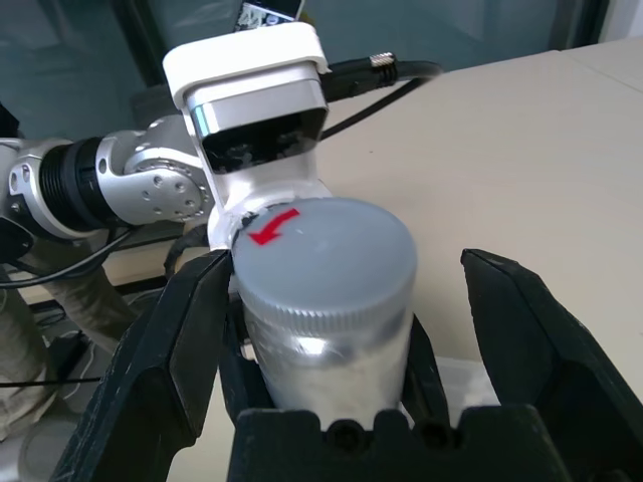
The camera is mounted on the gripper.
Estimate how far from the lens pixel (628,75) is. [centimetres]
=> Around 58.9 centimetres
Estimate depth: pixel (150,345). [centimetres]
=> Around 7.9 centimetres
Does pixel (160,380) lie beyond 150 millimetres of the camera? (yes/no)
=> No
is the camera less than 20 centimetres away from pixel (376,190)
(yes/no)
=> No
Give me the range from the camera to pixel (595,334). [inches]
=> Around 10.8 inches
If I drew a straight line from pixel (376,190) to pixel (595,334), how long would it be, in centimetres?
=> Around 25.6 centimetres
